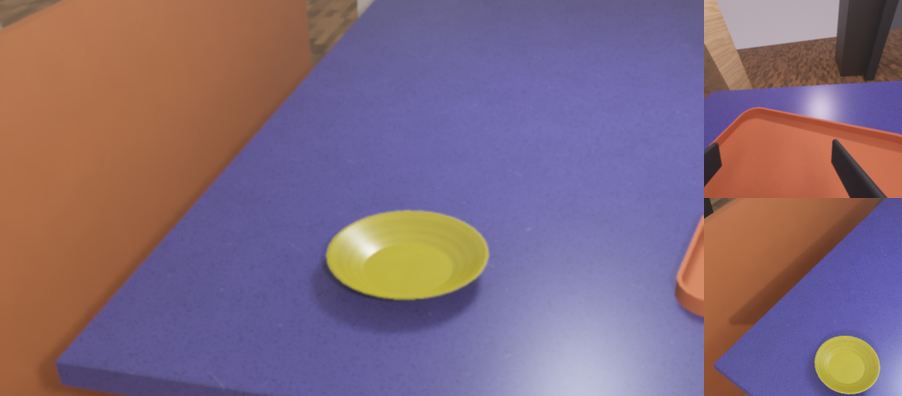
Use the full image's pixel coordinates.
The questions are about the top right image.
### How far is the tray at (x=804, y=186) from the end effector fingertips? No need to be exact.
About 8 cm straight-line.

